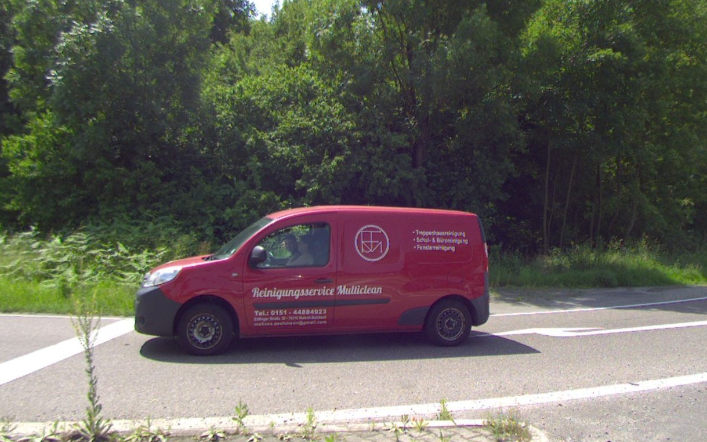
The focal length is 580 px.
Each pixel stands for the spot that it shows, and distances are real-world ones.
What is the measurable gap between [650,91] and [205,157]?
16.8 metres

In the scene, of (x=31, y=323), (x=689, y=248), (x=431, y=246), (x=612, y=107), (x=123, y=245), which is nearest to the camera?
(x=431, y=246)

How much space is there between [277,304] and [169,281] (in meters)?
1.28

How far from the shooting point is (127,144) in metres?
16.4

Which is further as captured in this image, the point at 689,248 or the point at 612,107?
the point at 689,248

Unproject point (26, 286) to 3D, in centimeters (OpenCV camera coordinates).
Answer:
(-587, 114, 1049)

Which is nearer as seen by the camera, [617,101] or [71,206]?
[71,206]

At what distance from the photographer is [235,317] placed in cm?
673

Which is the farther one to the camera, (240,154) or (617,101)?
(617,101)

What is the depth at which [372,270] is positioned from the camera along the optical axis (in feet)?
23.4

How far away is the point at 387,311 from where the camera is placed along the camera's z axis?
7231 mm

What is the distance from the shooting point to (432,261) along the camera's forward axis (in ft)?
24.2

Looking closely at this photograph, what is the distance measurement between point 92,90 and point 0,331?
8.75 metres

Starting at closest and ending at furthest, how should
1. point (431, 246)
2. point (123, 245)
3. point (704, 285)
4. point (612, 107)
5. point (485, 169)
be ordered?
point (431, 246)
point (123, 245)
point (704, 285)
point (485, 169)
point (612, 107)

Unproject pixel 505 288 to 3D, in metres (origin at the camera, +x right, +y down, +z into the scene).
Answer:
(3.64, 1.55, 13.66)

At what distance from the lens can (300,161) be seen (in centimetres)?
1580

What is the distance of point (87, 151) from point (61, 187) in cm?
142

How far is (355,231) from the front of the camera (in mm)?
7226

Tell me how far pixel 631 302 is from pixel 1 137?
19.6m

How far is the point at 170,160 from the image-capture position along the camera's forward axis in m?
17.3

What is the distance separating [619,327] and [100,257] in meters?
10.2

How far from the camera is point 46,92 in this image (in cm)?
1683

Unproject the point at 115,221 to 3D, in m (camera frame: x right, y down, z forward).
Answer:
(-5.85, 0.02, 14.34)
